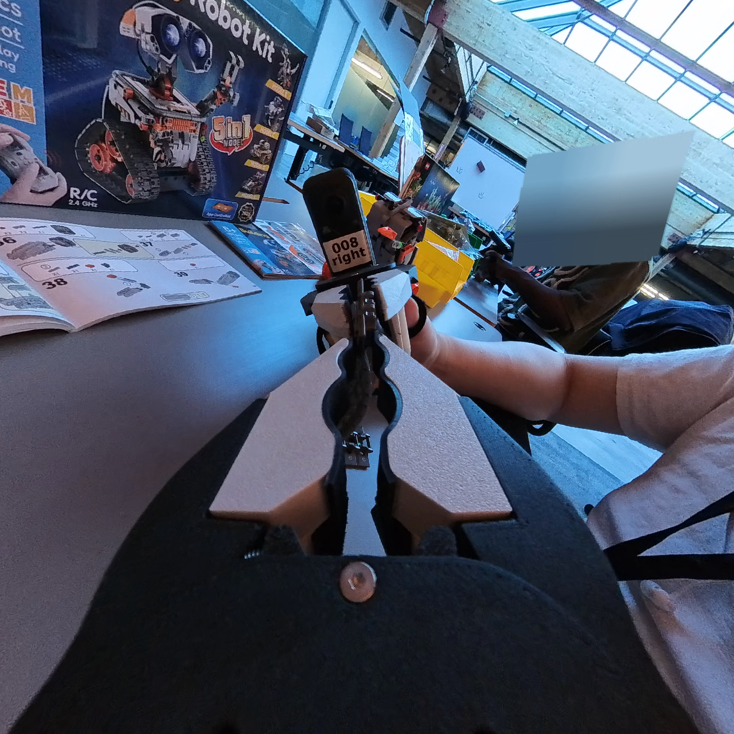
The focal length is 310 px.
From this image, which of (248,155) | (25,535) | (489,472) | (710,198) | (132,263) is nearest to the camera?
(489,472)

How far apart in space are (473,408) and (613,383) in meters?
0.376

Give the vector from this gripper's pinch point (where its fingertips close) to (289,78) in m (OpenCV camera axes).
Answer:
(-0.095, -0.344, 0.229)

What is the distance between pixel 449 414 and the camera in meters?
0.089

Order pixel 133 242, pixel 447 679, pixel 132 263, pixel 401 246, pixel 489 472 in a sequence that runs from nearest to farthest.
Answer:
pixel 447 679 < pixel 489 472 < pixel 132 263 < pixel 133 242 < pixel 401 246

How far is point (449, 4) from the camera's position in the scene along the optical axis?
4.818 metres

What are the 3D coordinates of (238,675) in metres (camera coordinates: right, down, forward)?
(-0.017, 0.041, 0.041)

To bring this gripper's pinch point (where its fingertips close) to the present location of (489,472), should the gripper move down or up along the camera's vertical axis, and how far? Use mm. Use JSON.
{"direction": "down", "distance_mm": 39}

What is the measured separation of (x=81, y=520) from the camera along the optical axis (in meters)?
0.137

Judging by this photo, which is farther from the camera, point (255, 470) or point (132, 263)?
point (132, 263)

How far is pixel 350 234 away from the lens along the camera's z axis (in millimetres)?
274

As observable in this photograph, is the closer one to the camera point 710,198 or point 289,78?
point 289,78

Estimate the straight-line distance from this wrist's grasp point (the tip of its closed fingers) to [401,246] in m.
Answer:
0.265

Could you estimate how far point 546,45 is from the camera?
15.103 feet

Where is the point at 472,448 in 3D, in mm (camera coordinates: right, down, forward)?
(27, 21, 78)

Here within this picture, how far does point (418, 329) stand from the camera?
11.44 inches

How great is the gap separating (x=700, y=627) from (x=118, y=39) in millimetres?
601

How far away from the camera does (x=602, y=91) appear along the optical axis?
455.1cm

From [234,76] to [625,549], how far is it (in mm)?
584

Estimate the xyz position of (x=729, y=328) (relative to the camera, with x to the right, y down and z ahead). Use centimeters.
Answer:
(107.9, -11.5, 91.5)

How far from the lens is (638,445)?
3036 millimetres

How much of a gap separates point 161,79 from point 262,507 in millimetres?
402

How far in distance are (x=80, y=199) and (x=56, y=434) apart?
267mm

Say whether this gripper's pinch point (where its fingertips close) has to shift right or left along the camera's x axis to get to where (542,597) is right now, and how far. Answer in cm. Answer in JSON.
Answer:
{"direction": "right", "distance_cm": 2.8}

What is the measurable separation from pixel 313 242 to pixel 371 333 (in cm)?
49.5

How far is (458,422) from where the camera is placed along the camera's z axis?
86 millimetres

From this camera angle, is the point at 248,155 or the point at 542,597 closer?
the point at 542,597
